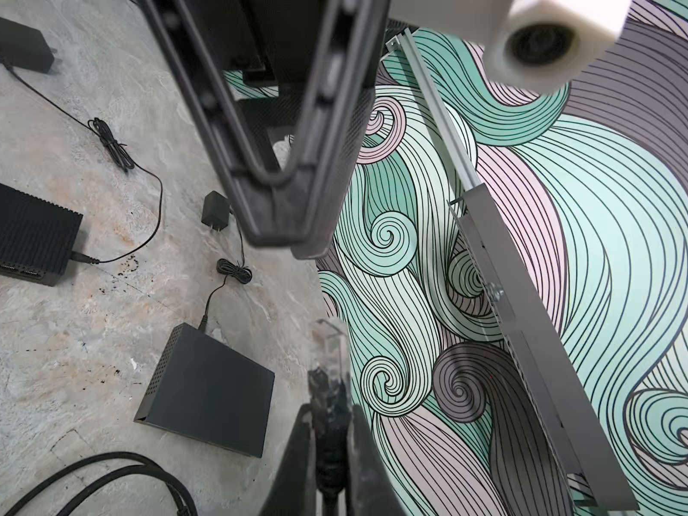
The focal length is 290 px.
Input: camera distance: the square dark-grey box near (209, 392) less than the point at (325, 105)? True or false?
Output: False.
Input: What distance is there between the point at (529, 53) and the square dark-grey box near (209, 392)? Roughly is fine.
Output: Roughly 392 millimeters.
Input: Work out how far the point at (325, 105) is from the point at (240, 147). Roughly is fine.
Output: Roughly 20 millimeters.
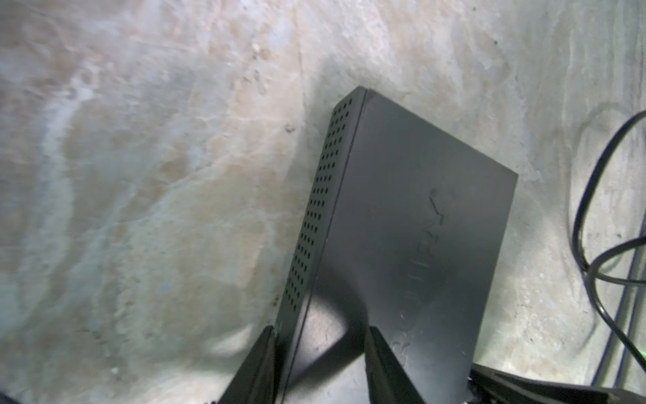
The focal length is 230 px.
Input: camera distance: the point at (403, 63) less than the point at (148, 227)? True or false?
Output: False.
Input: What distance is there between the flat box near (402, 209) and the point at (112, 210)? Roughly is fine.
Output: Roughly 114 millimeters.
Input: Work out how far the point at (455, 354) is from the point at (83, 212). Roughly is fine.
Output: Roughly 170 millimeters.
